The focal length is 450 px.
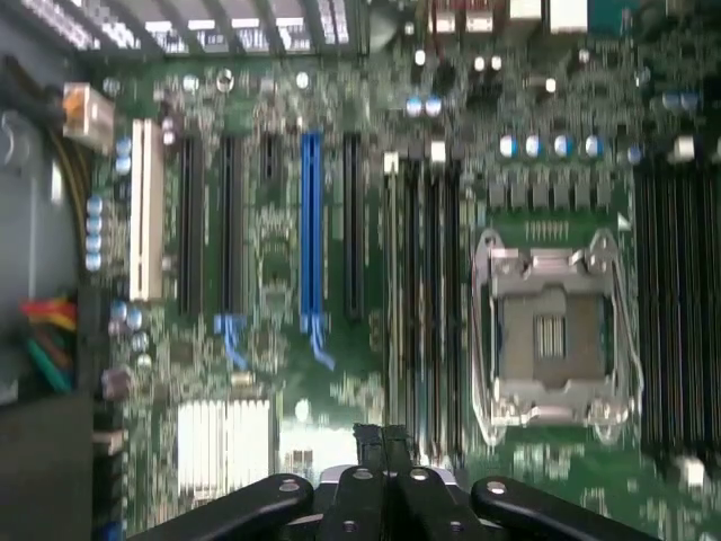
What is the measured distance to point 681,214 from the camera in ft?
0.703

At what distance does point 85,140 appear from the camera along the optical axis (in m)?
0.214

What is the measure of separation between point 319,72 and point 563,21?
4.56 inches

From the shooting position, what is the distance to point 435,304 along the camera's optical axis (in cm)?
21.8

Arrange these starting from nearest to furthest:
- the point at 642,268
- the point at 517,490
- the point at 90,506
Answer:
the point at 517,490
the point at 90,506
the point at 642,268

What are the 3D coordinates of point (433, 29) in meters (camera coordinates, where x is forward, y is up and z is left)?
(0.212, 0.118, -0.035)

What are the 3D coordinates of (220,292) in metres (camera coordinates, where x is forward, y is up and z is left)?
(0.222, -0.008, 0.070)

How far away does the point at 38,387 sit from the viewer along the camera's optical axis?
0.635 ft

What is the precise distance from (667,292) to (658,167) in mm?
60

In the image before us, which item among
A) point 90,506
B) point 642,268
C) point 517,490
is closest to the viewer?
point 517,490

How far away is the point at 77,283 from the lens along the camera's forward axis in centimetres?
22.1

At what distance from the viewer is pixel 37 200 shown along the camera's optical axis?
7.91 inches

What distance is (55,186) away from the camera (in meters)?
0.212

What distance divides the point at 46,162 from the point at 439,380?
0.699ft

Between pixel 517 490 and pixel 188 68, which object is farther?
pixel 188 68

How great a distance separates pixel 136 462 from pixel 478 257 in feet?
0.654

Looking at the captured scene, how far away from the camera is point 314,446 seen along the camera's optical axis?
21.8 cm

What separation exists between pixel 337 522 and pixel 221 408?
15.3cm

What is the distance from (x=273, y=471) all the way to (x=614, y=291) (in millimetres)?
187

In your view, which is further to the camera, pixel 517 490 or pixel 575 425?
pixel 575 425

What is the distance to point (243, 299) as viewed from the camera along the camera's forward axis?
0.731 feet

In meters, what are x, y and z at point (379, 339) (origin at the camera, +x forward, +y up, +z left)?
(0.219, -0.032, -0.010)
